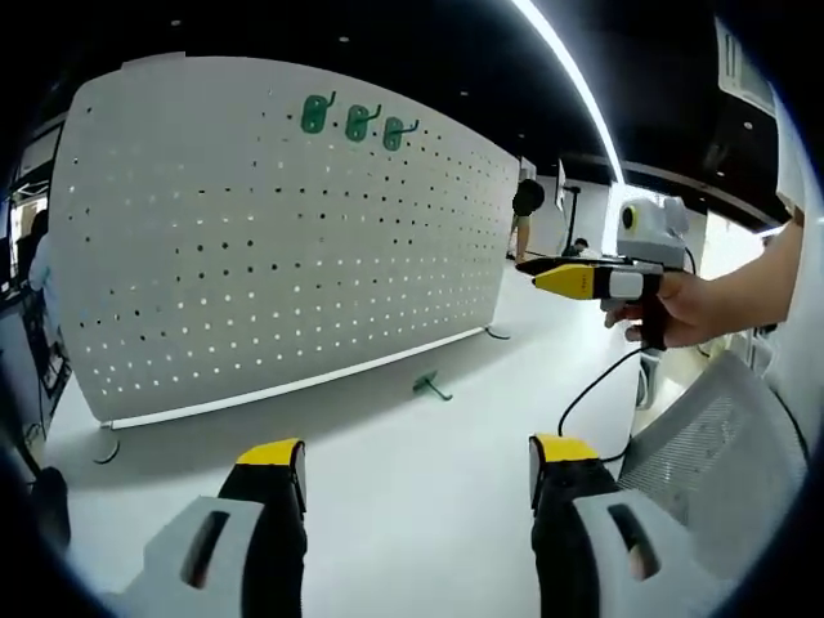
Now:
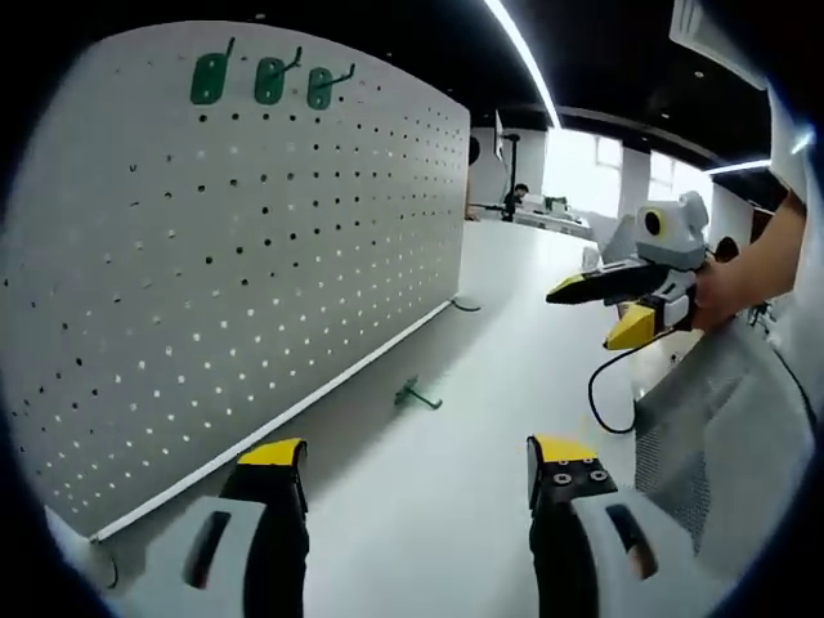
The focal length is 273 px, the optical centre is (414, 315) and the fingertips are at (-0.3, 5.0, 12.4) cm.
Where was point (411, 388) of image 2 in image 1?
[429, 380]
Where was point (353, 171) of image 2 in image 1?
[412, 201]
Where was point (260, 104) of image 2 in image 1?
[349, 140]
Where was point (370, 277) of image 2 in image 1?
[414, 286]
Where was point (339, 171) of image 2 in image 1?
[401, 199]
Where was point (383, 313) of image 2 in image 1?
[420, 320]
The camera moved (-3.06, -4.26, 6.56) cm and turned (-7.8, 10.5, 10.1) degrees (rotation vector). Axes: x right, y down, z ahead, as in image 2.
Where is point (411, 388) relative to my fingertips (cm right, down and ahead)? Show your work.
Same point in image 1: (429, 380)
Lens distortion: small
Corrected for the turn = (429, 380) rotated by (7.8, -10.5, -10.1) degrees = (387, 343)
Parallax in y = 343 - 388 = -45 px
Pixels from centre = 343 - 315 = 28 px
Depth = (focal length · move down - pixels from centre · move ahead) / parallax = (273 · (-4.26) - 28 · 6.56) / (-45) = (-1162.98 - 183.68) / (-45) = -1346.66 / (-45) = 29.9 cm
Right of the camera ≈ -0.4 cm
Down from the camera ≈ 8.3 cm
From the fingertips = (right, down, depth) - fingertips = (-0.4, 8.3, 29.9) - (-0.3, 5.0, 12.4) = (-0.1, 3.3, 17.5) cm
Between the fingers? no
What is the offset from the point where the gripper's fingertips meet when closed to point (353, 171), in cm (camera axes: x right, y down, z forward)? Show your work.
Same point in image 1: (412, 201)
Lens distortion: too large to triangulate
Depth by eye ≈ 23.7 cm
Right of the camera ≈ -6.0 cm
Down from the camera ≈ -14.0 cm
From the fingertips = (right, down, depth) - fingertips = (-6.0, -14.0, 23.7) - (-0.3, 5.0, 12.4) = (-5.7, -19.0, 11.3) cm
Between the fingers? no
